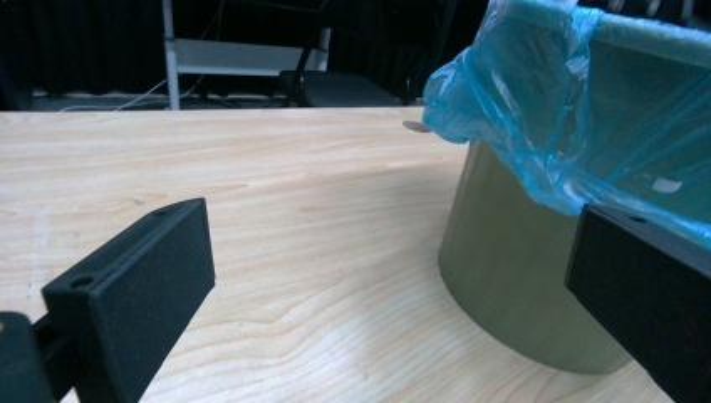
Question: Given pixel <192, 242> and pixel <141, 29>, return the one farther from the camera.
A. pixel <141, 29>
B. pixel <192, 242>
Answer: A

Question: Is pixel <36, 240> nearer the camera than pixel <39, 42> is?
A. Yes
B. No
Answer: A

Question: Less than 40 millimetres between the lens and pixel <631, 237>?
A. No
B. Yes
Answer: A

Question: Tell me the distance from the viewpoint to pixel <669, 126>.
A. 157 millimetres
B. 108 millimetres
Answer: A

